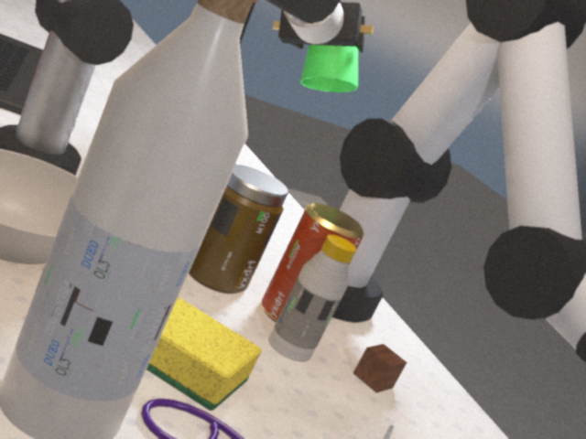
what's the real distance the bottle @ x=312, y=301 to the sponge @ x=202, y=357
(in meters)
Answer: The sponge @ x=202, y=357 lies at a distance from the bottle @ x=312, y=301 of about 0.150 m.
Quick one: depth of pixel x=322, y=122 in meters?
Answer: In this image, the depth of pixel x=322, y=122 is roughly 6.111 m.
Tell me how far it is between the block @ x=379, y=368 and pixel x=241, y=225. (in meters)
Answer: From the block @ x=379, y=368 to pixel x=241, y=225 it is 0.195 m.
Pixel x=124, y=320 — depth in meters?
Answer: Relative to the camera, pixel x=124, y=320 sits at a depth of 0.511 m.
what is distance between pixel x=156, y=362 and pixel x=21, y=337
(in meters)
Answer: The estimated distance from pixel x=21, y=337 to pixel x=156, y=362 is 0.142 m.
Depth to the bottle @ x=312, y=301, please. (in meters)
Answer: The estimated depth of the bottle @ x=312, y=301 from the camera is 0.765 m.
Using depth, how far is pixel x=322, y=122 from pixel x=565, y=131 in meters?
Answer: The direct distance between pixel x=322, y=122 and pixel x=565, y=131 works out to 5.378 m.
